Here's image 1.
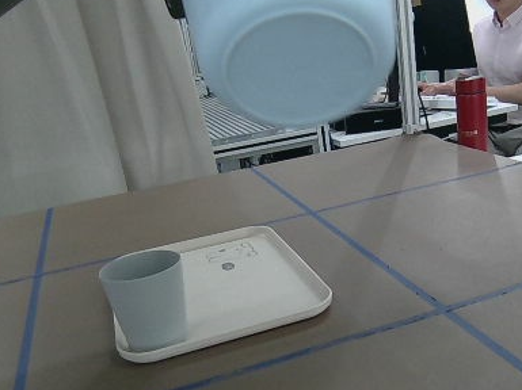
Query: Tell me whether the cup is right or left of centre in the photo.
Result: left
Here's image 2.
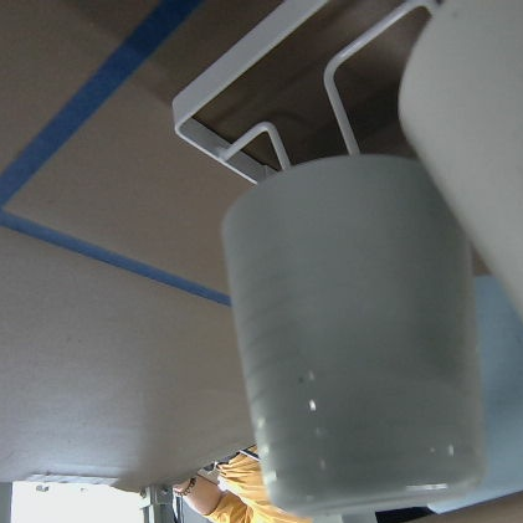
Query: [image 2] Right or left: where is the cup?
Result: right
